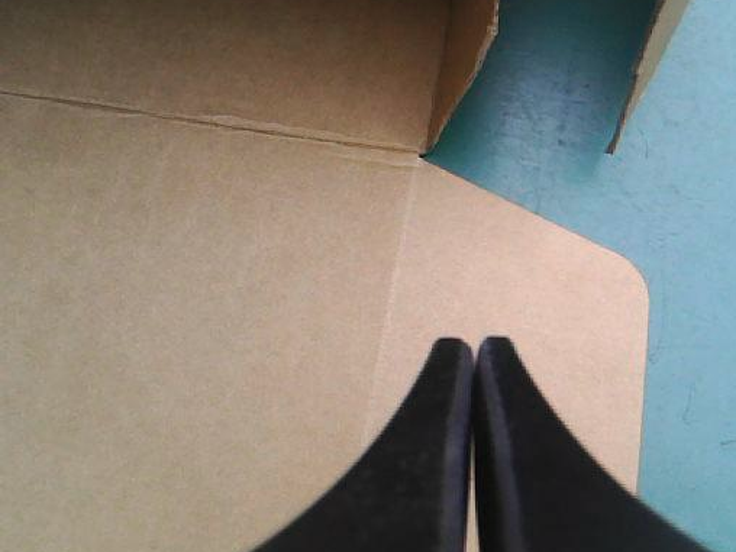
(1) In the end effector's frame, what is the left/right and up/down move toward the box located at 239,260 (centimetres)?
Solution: left: 8.7, down: 4.5
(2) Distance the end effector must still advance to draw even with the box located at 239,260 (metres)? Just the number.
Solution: 0.146
